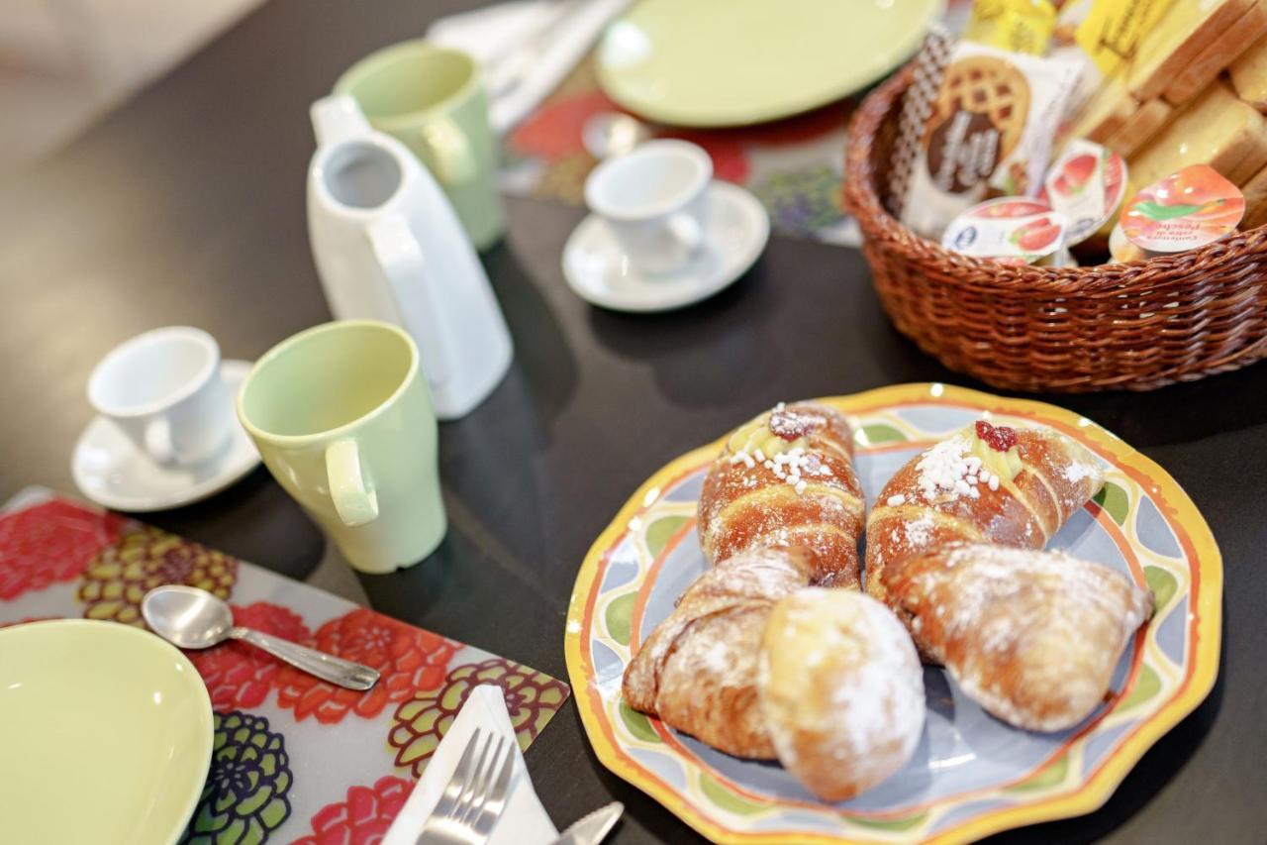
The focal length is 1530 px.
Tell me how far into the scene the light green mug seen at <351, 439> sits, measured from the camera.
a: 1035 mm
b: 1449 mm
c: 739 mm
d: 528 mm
c
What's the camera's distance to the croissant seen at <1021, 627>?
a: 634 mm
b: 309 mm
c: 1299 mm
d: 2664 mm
a
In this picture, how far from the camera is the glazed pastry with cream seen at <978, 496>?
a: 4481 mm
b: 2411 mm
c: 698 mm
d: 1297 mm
c
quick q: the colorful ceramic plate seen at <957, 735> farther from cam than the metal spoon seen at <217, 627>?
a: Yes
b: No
b
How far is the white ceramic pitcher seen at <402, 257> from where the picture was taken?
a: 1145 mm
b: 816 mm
b
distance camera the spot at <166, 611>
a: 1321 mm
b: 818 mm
b
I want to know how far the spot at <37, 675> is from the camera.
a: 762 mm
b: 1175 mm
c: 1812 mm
a
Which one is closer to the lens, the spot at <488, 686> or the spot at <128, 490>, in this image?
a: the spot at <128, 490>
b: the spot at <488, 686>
b
